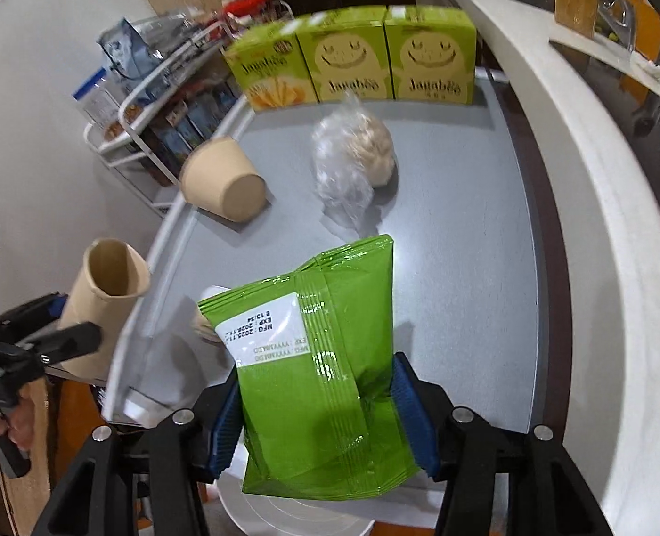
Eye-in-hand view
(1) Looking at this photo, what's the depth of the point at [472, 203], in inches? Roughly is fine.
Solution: About 9 in
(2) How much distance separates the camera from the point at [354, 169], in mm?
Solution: About 214 mm
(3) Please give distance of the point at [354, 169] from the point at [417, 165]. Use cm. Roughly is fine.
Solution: About 9 cm
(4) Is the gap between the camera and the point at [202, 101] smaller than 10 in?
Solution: No
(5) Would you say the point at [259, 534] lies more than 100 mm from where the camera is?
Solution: Yes
